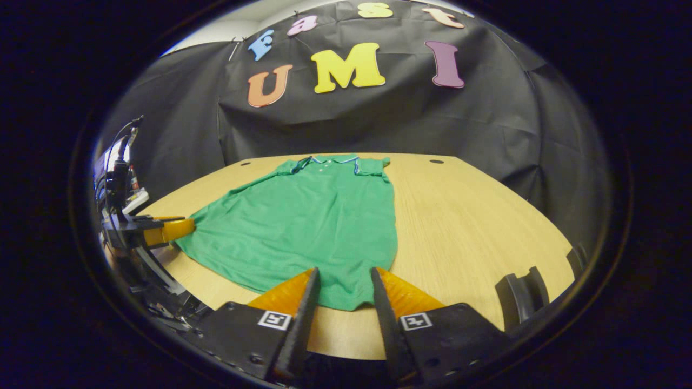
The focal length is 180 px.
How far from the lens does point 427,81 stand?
1.612 feet

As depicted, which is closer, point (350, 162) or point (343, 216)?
point (343, 216)

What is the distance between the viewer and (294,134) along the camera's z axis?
79.5cm

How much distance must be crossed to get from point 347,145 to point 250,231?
2.137ft

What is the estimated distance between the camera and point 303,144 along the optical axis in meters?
0.818

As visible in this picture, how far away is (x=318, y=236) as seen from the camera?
0.765 ft

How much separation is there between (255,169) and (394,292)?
658mm

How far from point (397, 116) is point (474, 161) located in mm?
418

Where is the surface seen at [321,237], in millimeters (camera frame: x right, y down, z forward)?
(-35, 60, 232)

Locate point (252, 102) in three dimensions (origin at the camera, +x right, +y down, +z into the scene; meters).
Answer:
(-0.554, -0.639, 0.733)

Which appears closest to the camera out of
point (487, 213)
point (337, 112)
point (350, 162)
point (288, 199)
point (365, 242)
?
point (365, 242)

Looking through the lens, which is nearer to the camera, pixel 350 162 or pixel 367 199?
pixel 367 199

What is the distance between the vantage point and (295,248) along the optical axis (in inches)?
8.38

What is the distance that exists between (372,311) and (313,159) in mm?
569

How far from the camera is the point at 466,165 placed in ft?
1.676

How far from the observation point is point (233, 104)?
2.434 feet

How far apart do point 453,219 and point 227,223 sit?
0.396m

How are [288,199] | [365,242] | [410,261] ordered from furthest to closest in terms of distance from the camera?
[288,199], [365,242], [410,261]

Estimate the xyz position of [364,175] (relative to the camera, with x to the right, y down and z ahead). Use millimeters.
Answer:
(43, -71, 445)

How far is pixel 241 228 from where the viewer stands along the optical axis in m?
0.250

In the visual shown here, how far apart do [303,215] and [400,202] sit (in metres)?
0.174

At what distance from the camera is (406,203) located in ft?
0.979

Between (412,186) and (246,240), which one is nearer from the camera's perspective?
(246,240)
